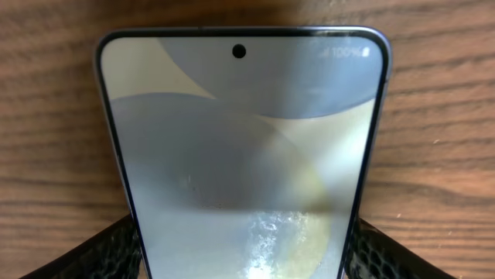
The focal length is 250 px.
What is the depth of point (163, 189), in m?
0.079
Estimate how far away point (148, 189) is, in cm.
7.9
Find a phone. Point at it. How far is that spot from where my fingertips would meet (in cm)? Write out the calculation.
Where the fingertips would meet: at (245, 229), depth ≈ 9.5 cm
Phone: at (243, 105), depth ≈ 6.6 cm
Ahead = object depth − fingertip depth = 6.6 − 9.5 = -2.9 cm
Right of the fingertips ≈ 0.0 cm
Down from the fingertips ≈ -4.3 cm
Straight-line distance = √(ahead² + right² + down²) = √((-2.9)² + 0.0² + (-4.3)²) = 5.2 cm
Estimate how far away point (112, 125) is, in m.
0.070
